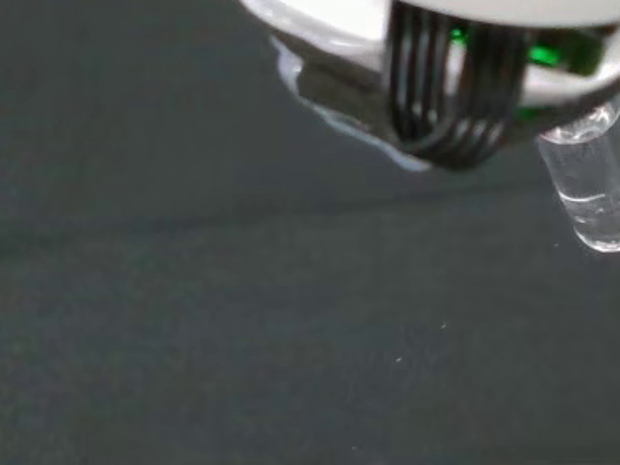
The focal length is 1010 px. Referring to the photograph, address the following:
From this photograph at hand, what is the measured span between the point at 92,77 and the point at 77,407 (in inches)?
8.16

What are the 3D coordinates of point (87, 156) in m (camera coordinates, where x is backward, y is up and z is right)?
(-0.515, 0.037, -0.111)

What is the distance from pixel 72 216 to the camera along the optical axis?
0.489 metres

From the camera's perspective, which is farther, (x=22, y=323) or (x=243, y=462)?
(x=22, y=323)

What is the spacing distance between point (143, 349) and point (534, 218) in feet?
0.578

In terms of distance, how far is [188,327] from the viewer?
43.3 centimetres

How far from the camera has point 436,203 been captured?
45.2 centimetres

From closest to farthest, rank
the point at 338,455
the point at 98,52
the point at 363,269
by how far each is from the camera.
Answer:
the point at 338,455 < the point at 363,269 < the point at 98,52

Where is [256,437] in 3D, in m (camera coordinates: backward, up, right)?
(-0.392, -0.080, -0.021)

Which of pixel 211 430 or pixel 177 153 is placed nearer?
pixel 211 430

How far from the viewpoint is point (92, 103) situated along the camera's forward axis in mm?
540

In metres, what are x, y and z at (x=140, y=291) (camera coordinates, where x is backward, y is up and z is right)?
(-0.451, -0.026, -0.075)

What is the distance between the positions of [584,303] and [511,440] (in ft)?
0.228

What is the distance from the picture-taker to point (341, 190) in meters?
0.468

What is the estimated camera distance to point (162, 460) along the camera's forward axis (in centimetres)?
39.3

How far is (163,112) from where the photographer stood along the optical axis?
525 mm

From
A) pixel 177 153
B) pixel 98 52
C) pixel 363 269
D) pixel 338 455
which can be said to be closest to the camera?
pixel 338 455

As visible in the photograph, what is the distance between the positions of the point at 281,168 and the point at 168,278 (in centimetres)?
7.7

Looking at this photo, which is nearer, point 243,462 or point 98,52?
point 243,462

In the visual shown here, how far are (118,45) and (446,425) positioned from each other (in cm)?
30.0

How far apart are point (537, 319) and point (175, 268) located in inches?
6.37

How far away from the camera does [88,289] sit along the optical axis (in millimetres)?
457

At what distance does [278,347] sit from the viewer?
418mm
